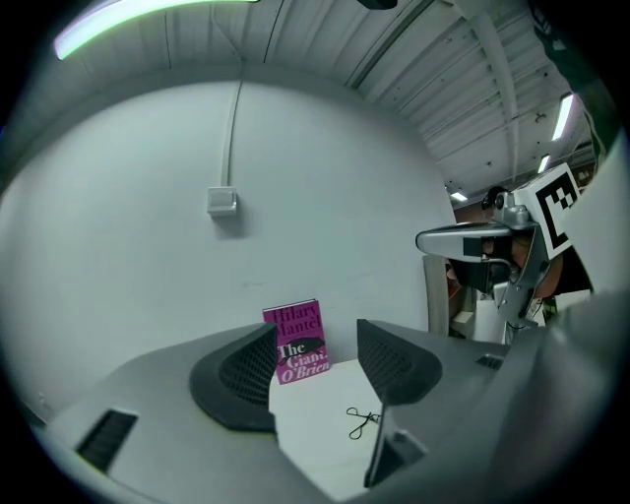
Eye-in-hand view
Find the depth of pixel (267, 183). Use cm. 48.4cm
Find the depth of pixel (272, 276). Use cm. 45.0cm
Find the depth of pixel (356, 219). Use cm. 61.9cm
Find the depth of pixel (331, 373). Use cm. 37.5cm
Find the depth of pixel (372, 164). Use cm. 73.2cm
